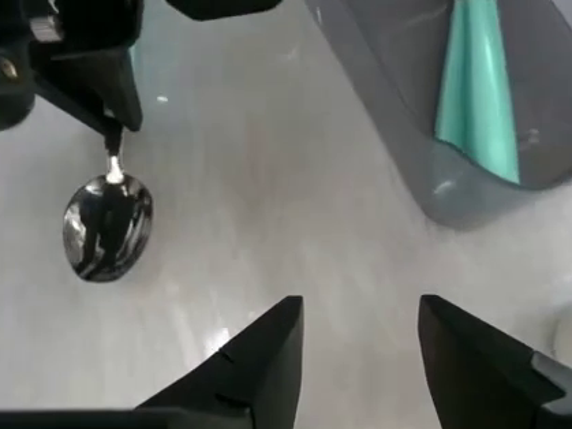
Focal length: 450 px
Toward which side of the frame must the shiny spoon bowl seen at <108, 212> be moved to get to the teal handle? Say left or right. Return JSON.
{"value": "right"}
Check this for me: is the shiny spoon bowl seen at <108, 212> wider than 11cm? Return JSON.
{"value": false}
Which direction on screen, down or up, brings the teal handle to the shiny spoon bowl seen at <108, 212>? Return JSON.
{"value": "down"}
